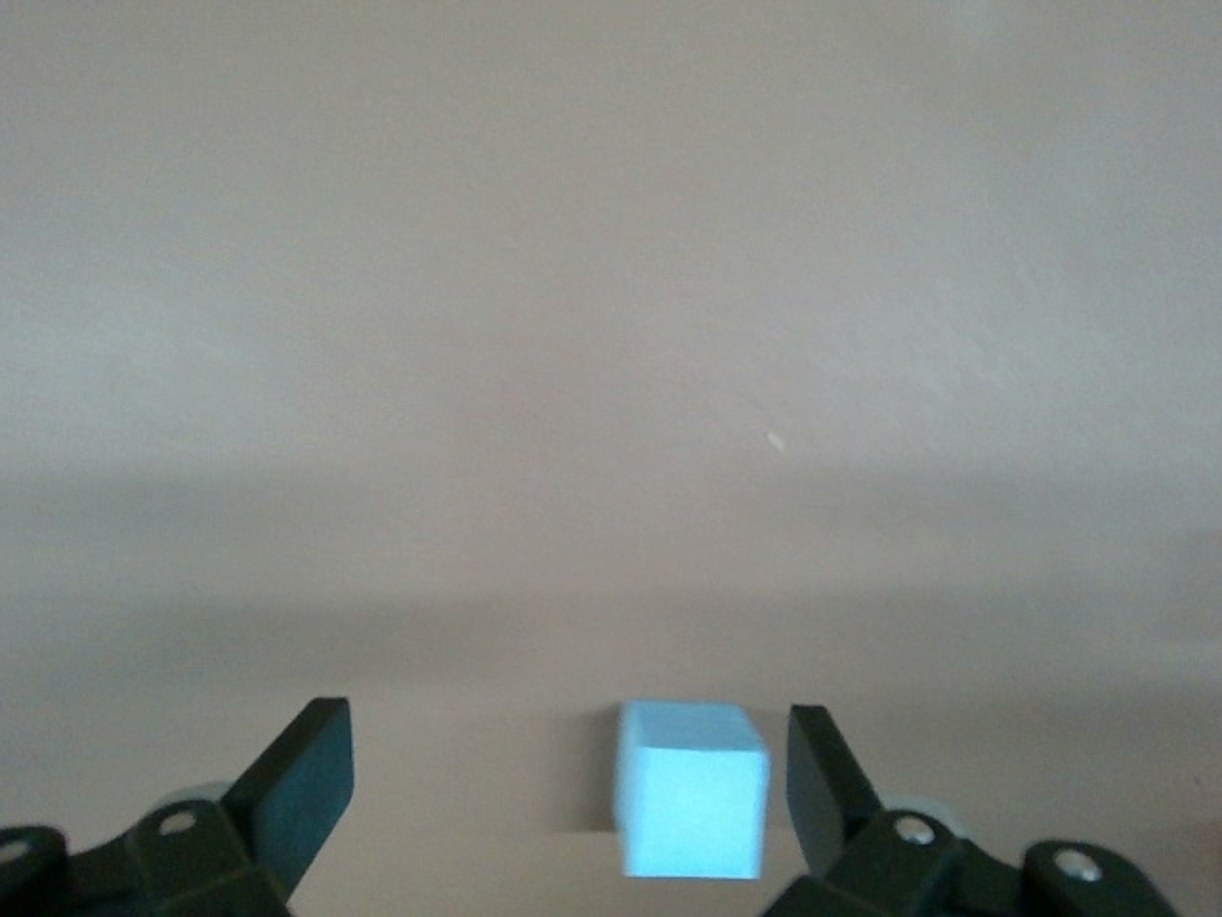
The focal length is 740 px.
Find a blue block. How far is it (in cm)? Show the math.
Position in the image: (692, 788)
Edges: (687, 878), (696, 704)
Span in the image = sqrt((696 - 687)**2 + (878 - 704)**2) = 174 px
True span ~ 7.7 cm
Depth = focal length * true span / span in the image = 740 * 7.7 / 174 = 32.7 cm
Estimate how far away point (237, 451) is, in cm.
35.2
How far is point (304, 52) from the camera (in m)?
0.345
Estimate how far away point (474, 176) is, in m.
0.354
